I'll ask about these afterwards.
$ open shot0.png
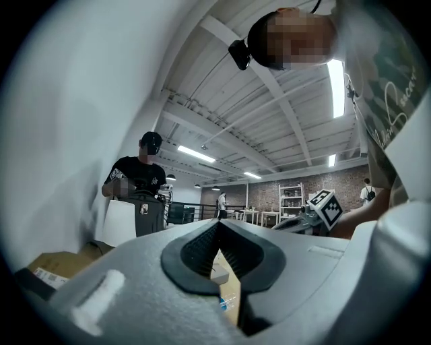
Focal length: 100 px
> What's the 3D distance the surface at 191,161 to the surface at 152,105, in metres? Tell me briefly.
Looks like 3.19 meters.
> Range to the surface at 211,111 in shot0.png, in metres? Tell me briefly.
The camera is 2.02 meters from the surface at 211,111 in shot0.png.
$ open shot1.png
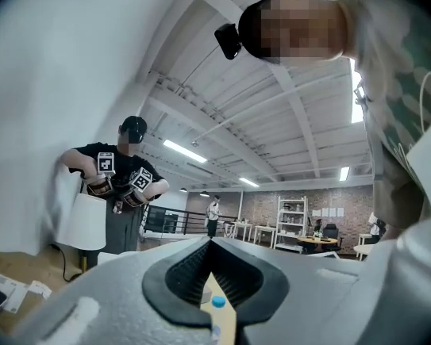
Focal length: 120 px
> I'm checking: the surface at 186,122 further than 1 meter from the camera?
Yes.
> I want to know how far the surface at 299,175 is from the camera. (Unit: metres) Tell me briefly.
4.28 meters or so.
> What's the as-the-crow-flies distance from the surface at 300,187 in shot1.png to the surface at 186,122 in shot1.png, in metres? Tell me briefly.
They're about 4.65 meters apart.
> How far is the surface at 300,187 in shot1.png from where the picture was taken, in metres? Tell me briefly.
Roughly 4.17 meters.
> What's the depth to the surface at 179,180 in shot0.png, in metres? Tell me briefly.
4.81 meters.
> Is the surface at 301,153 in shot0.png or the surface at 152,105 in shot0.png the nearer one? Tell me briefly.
The surface at 152,105 in shot0.png is closest.
